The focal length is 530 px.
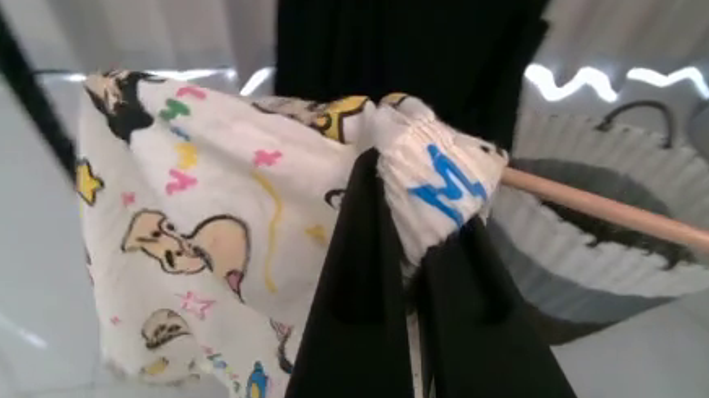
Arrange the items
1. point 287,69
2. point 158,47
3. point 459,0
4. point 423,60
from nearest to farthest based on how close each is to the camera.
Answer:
point 459,0, point 423,60, point 287,69, point 158,47

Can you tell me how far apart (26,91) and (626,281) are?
1001mm

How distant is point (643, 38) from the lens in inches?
61.91

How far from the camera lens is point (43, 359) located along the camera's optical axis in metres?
1.127

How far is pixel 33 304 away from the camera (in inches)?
46.51

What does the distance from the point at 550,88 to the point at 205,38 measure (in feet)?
3.495

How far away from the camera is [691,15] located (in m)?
1.510

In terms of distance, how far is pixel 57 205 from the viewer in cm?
130.9

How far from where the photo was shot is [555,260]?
3.187 feet

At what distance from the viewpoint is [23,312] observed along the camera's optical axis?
1.171m

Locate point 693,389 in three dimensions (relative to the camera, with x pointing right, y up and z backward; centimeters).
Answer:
(79.2, -44.4, -124.2)

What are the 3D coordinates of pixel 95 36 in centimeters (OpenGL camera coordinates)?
(-66.5, 41.8, -132.8)

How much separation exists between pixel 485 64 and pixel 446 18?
6.8 centimetres

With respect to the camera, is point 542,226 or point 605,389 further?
point 605,389

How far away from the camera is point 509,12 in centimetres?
53.1

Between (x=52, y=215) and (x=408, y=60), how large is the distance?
3.456 feet

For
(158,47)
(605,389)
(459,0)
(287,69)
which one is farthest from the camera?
(158,47)

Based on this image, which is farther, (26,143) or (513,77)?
(26,143)

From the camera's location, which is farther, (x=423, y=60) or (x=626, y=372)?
(x=626, y=372)

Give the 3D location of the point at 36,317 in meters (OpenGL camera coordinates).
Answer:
(-0.702, -0.262, -1.169)

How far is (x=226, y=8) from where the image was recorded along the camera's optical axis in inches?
50.66

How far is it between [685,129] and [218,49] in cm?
147.8

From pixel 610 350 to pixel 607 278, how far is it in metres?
0.405
